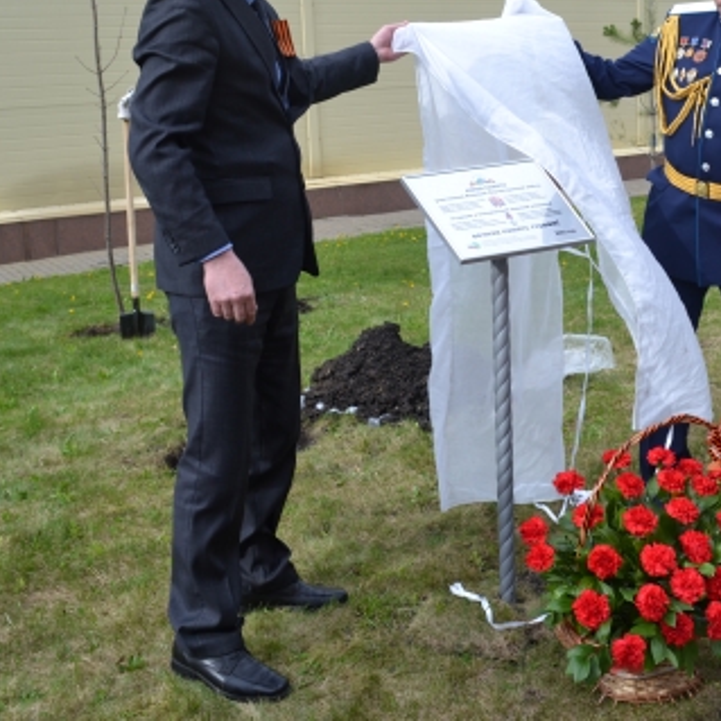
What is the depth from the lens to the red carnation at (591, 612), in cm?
277.7
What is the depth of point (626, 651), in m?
2.738
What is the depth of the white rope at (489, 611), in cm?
346.6
